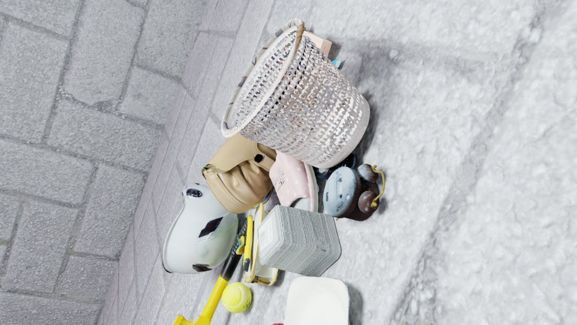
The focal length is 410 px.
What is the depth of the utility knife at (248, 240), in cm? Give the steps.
Edges: (251, 214), (245, 271)
True size across the view ≈ 12.2 cm
Size in pixels = √((251 − 245)² + (271 − 214)²) = 57 px
Depth = focal length × true size / size in pixels = 410 × 12.2 / 57 = 87.8 cm
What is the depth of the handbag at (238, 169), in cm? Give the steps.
Edges: (274, 150), (226, 209)
True size across the view ≈ 17.0 cm
Size in pixels = √((274 − 226)² + (209 − 150)²) = 76 px
Depth = focal length × true size / size in pixels = 410 × 17.0 / 76 = 91.7 cm
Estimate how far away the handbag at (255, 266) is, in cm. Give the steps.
Edges: (263, 203), (251, 283)
True size across the view ≈ 17.5 cm
Size in pixels = √((263 − 251)² + (283 − 203)²) = 81 px
Depth = focal length × true size / size in pixels = 410 × 17.5 / 81 = 88.6 cm
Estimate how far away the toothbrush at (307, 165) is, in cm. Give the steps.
Edges: (303, 137), (315, 192)
True size across the view ≈ 11.6 cm
Size in pixels = √((315 − 303)² + (192 − 137)²) = 56 px
Depth = focal length × true size / size in pixels = 410 × 11.6 / 56 = 84.9 cm
